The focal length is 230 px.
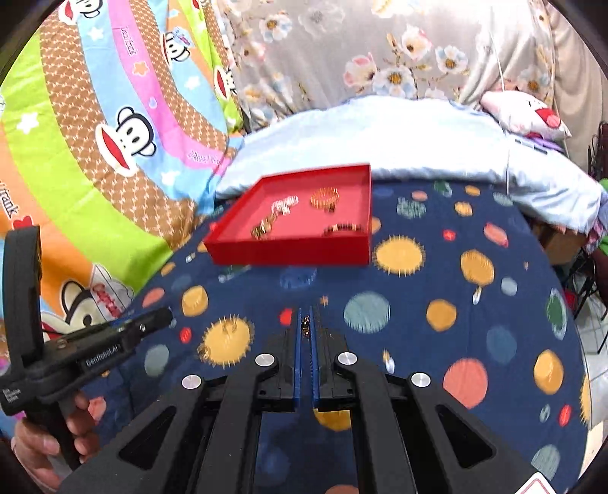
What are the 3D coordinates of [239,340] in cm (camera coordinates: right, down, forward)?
(-7.4, 9.5, 24.7)

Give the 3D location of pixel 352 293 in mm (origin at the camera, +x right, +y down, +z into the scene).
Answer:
(53, 42, 261)

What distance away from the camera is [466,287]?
0.732ft

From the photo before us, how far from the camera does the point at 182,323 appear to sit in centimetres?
28.1

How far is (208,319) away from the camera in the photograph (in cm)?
27.9

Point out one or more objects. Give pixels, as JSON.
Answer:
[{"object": "gold chain bracelet", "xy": [305, 326]}]

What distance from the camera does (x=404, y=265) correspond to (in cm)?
27.2

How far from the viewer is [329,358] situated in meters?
0.083

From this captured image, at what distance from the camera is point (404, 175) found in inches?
16.74

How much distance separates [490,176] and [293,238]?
17.19 inches

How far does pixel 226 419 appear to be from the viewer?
0.163ft

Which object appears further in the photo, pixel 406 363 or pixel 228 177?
pixel 228 177

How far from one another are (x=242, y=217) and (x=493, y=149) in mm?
666

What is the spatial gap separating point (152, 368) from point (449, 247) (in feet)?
1.384

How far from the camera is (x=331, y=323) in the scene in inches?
9.40

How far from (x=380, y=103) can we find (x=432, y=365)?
1121mm

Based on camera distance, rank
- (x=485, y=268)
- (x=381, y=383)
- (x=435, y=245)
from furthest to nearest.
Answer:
(x=435, y=245)
(x=485, y=268)
(x=381, y=383)

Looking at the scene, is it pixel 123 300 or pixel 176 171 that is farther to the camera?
pixel 176 171
